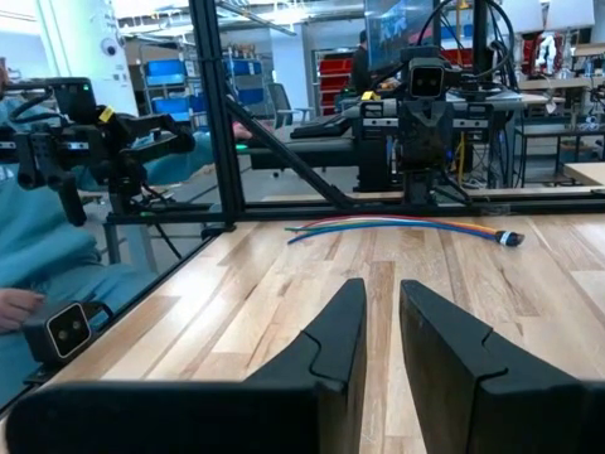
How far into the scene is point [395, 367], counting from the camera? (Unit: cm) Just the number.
36.2
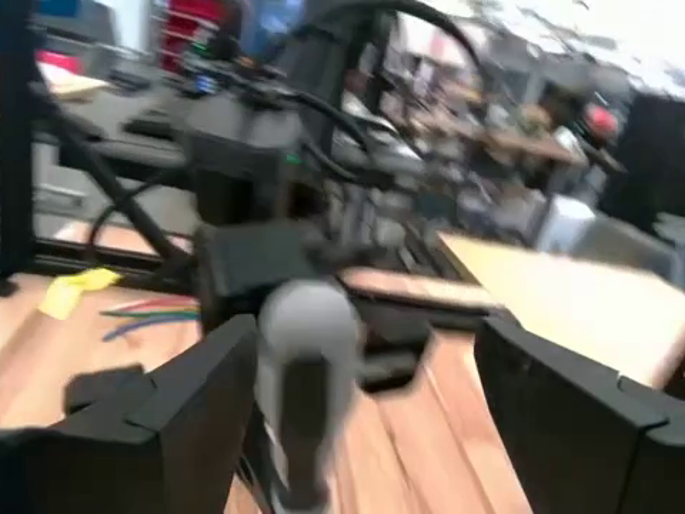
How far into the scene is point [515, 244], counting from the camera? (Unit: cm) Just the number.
333.5
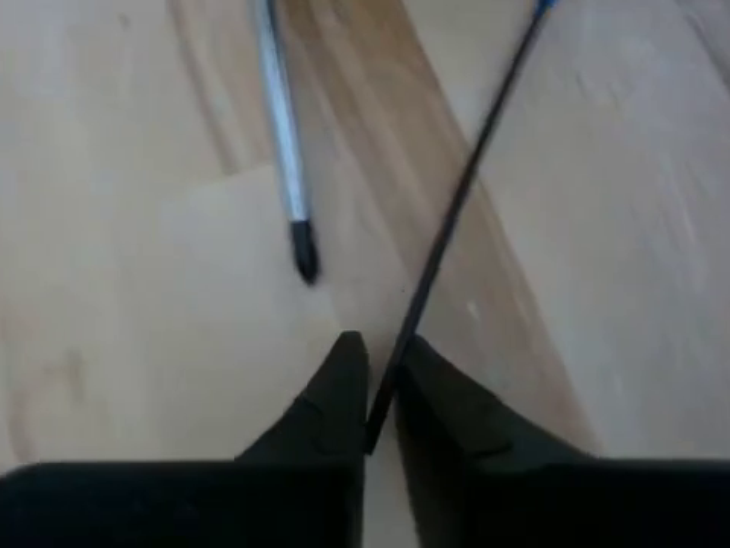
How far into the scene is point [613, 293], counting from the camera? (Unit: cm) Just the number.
11.2
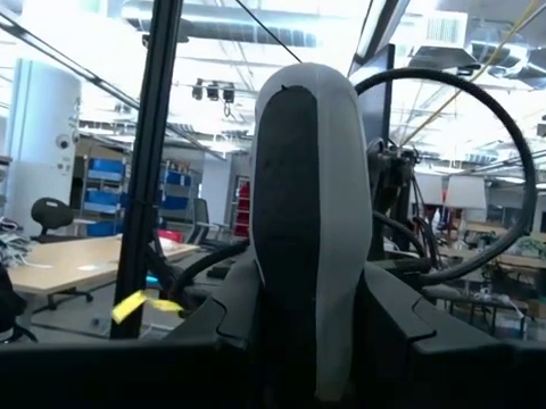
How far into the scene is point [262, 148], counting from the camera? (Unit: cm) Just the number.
8.1
